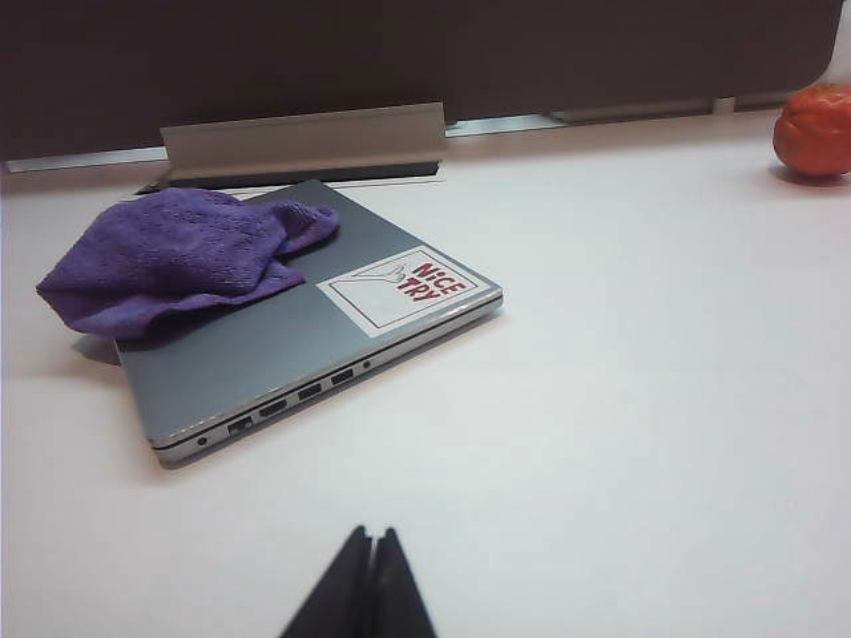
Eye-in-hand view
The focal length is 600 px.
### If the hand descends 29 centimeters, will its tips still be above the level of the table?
no

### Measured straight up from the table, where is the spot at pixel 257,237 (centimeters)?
4.7 centimeters

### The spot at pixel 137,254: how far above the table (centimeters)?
6.3 centimeters

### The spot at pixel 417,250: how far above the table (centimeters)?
2.0 centimeters

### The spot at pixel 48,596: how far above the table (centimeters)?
0.0 centimeters

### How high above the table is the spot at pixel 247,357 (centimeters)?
2.0 centimeters

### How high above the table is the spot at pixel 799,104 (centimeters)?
6.4 centimeters

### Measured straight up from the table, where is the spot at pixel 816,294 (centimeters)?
0.0 centimeters

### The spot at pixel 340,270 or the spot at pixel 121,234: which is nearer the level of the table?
the spot at pixel 340,270

